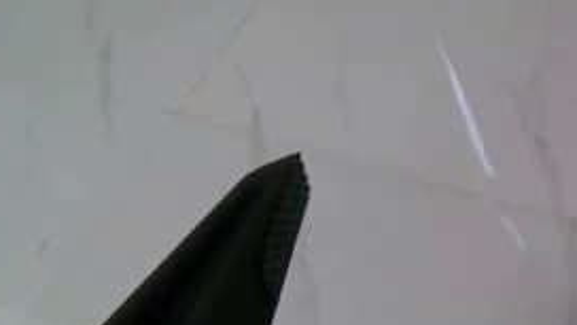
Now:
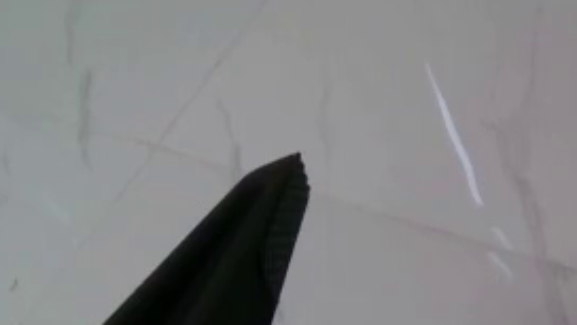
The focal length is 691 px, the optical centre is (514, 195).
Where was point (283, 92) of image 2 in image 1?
[300, 58]
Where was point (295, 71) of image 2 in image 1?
[312, 37]
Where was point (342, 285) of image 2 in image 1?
[363, 244]
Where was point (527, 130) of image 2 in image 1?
[543, 91]
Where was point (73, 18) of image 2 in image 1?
out of view
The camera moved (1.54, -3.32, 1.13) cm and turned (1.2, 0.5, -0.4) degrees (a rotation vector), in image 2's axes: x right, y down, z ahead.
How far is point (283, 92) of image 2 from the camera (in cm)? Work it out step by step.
In image 1: (300, 58)
Lens distortion: small
Without the rotation = (300, 58) rotated by (-1.2, -0.5, 0.4) degrees = (295, 71)
Disparity in y = 71 - 92 = -21 px
Pixels from centre = 71 - 195 = -124 px
Depth = (focal length * move down - pixels from centre * move ahead) / disparity = (691 * (-3.32) - (-124) * 1.13) / (-21) = (-2294.12 - (-140.12)) / (-21) = -2154 / (-21) = 102.6 cm
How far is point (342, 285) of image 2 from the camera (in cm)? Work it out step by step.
In image 1: (363, 244)
Lens distortion: small
Without the rotation = (363, 244) rotated by (-1.2, -0.5, 0.4) degrees = (356, 258)
Disparity in y = 258 - 285 = -27 px
Pixels from centre = 258 - 195 = 63 px
Depth = (focal length * move down - pixels from centre * move ahead) / disparity = (691 * (-3.32) - 63 * 1.13) / (-27) = (-2294.12 - 71.19) / (-27) = -2365.31 / (-27) = 87.6 cm
